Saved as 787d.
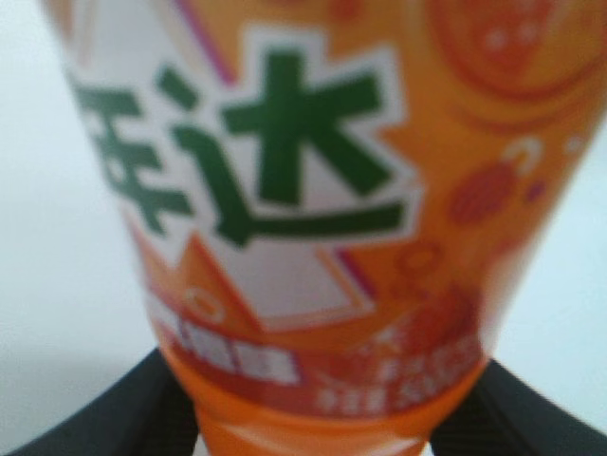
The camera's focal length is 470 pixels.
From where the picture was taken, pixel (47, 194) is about 24.0 cm away.
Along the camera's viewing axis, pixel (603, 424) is 16.3 cm out.
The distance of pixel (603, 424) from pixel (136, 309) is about 17.8 cm.
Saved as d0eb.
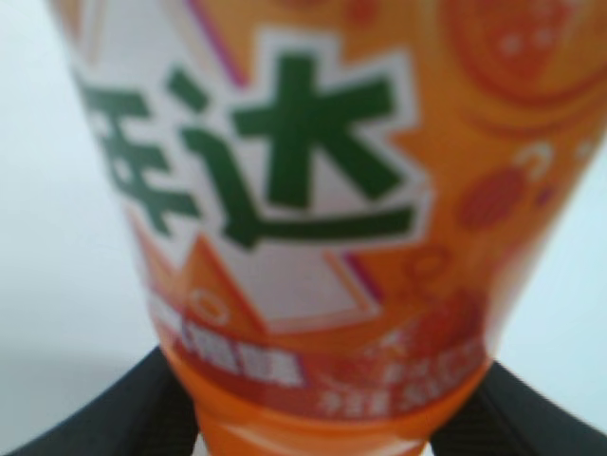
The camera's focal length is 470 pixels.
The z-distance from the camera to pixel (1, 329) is 18.1 cm.
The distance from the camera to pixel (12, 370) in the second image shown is 16.9 cm.
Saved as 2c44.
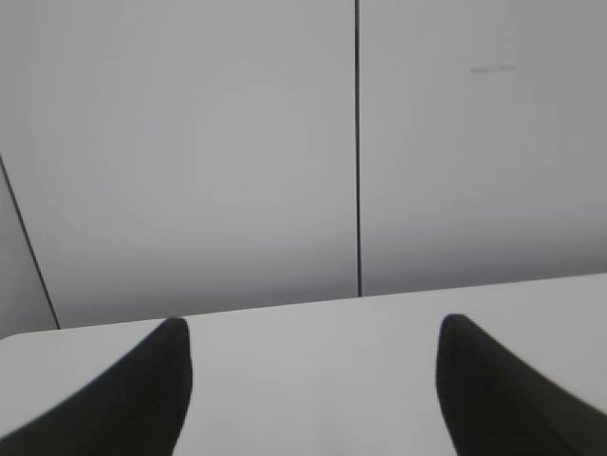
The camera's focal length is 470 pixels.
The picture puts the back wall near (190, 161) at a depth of 49.1 cm.
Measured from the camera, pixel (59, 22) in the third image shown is 42.8 cm away.
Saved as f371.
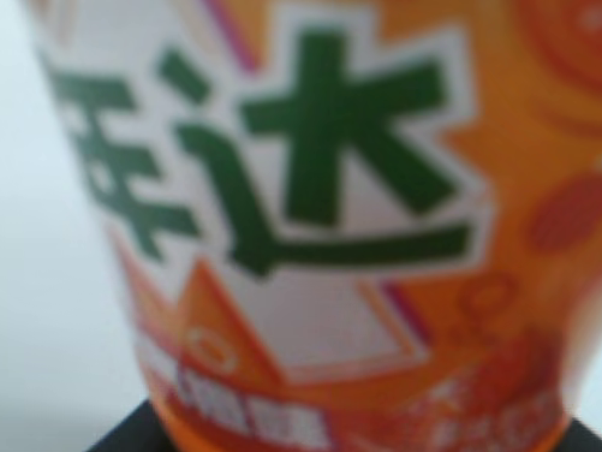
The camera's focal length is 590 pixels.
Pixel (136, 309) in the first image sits 19.1 cm from the camera.
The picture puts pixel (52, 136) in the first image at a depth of 27.6 cm.
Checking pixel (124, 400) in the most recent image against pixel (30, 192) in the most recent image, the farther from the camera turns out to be pixel (30, 192) in the most recent image.
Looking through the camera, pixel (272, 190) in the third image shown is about 51.0 cm away.
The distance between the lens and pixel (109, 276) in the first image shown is 20.3 cm.
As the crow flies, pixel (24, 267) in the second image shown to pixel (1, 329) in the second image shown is 3.1 cm.
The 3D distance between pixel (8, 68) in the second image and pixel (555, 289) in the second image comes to 36.4 cm.
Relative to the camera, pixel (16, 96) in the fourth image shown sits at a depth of 30.5 cm.
